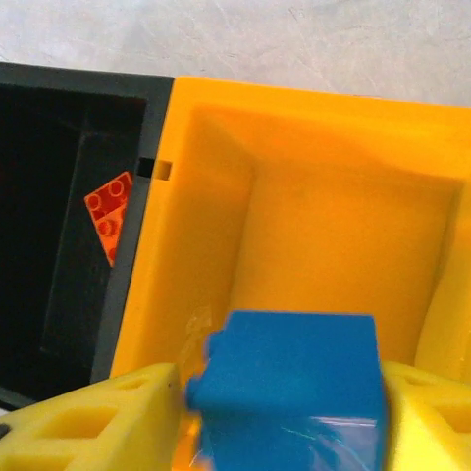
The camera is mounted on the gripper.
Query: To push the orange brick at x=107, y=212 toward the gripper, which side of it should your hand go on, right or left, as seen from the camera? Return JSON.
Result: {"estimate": "left"}
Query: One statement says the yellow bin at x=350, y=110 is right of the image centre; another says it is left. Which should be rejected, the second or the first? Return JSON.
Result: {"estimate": "the second"}
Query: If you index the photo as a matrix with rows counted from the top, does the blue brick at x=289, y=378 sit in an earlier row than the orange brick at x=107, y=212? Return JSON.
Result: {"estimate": "no"}
